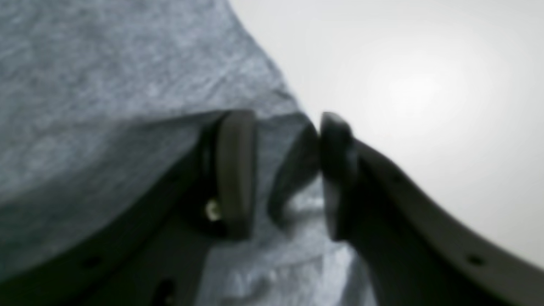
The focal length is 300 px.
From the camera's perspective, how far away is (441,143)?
13.1cm

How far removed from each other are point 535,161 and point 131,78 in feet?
0.606

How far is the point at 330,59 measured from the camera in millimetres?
118

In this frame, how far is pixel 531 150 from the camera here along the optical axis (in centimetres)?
14.2

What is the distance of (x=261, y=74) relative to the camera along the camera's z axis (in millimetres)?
112

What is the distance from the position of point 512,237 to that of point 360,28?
12.9 centimetres

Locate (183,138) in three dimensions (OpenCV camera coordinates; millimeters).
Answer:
(-30, -5, 105)

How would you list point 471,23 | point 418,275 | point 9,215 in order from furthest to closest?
point 471,23, point 9,215, point 418,275

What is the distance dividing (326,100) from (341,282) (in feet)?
0.237

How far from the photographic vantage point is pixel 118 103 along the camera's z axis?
0.323 feet

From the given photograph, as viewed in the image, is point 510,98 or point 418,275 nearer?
point 418,275

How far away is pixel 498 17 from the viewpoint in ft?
0.429

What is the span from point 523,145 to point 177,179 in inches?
6.31

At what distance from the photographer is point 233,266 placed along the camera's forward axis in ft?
0.361

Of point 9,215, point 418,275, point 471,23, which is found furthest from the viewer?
point 471,23

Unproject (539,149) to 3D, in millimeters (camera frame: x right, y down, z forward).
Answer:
(134, -2, 143)

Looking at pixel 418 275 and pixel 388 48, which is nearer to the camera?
pixel 418 275

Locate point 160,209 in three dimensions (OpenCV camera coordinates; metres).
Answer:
(-0.026, 0.013, 0.072)

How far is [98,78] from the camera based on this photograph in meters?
0.100

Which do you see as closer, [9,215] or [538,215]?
[9,215]

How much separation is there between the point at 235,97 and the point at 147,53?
0.032 metres

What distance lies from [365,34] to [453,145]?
6.4 centimetres

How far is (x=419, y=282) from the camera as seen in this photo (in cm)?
6.0
